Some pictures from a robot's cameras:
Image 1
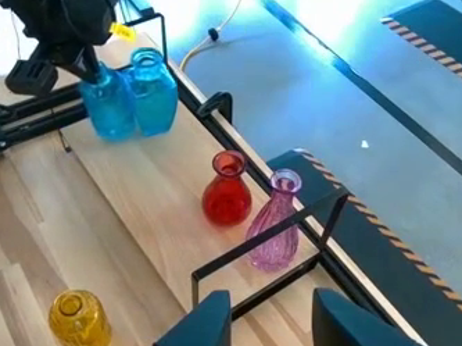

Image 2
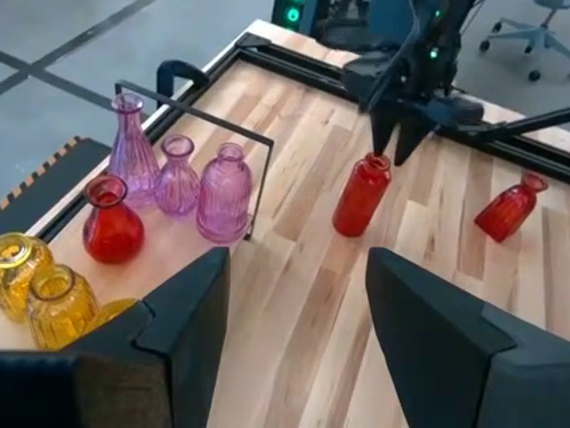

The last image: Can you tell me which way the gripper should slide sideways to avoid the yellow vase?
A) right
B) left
A
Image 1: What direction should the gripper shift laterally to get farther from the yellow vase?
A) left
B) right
B
